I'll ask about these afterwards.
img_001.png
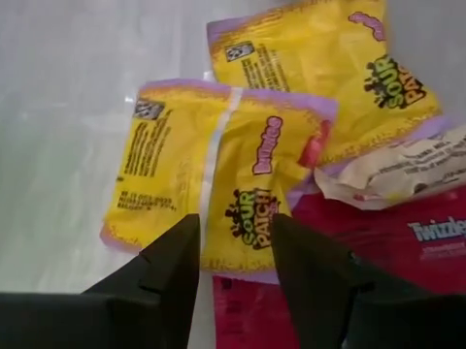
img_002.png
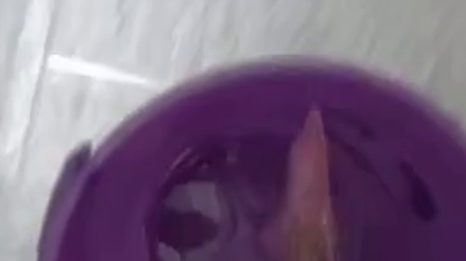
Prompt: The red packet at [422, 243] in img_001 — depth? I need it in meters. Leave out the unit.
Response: 0.113

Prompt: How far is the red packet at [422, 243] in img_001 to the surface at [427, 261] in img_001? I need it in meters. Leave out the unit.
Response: 0.006

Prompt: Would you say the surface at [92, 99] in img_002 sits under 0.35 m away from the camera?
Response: yes

